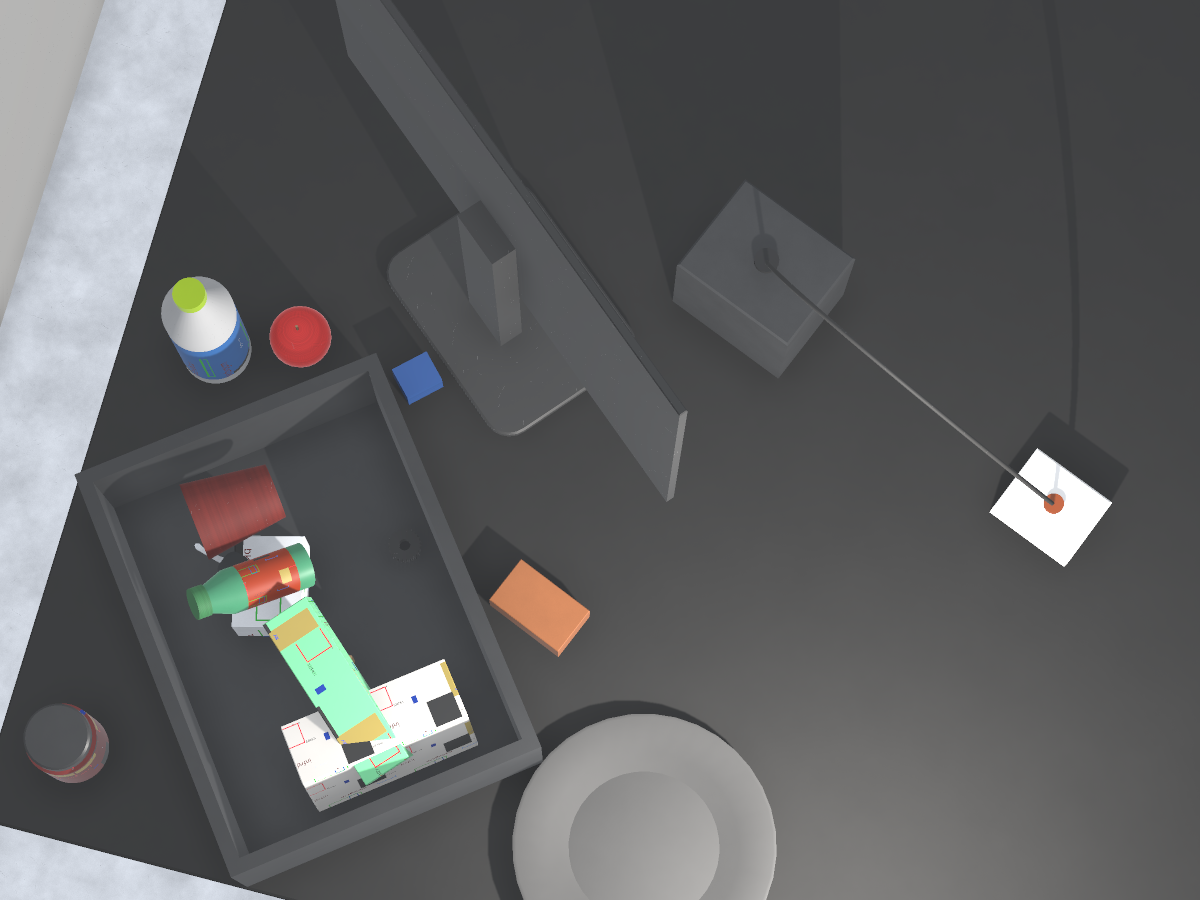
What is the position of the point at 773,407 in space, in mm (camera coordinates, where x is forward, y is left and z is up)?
(2615, -169, 42)

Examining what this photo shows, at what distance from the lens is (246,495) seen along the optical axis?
2.475 m

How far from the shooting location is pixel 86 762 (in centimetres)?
245.6

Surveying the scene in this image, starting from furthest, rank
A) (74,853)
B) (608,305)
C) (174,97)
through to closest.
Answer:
1. (174,97)
2. (74,853)
3. (608,305)

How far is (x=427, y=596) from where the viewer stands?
101.05 inches

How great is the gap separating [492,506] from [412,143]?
357mm

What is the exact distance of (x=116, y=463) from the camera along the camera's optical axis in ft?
8.118

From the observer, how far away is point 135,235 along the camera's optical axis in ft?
10.758

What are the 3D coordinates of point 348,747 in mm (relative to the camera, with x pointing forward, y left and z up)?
(2436, 229, -271)

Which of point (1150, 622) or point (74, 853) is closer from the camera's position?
point (1150, 622)

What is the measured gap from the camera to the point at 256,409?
248.7 centimetres

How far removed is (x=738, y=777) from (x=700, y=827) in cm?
5.9

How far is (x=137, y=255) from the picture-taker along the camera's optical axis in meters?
3.273

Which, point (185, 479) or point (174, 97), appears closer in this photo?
point (185, 479)

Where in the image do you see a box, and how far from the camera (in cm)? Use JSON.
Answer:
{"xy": [333, 684], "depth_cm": 244.2}

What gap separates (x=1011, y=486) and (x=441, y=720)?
593 mm

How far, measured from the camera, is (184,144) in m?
2.672

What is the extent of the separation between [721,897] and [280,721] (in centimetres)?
44.8
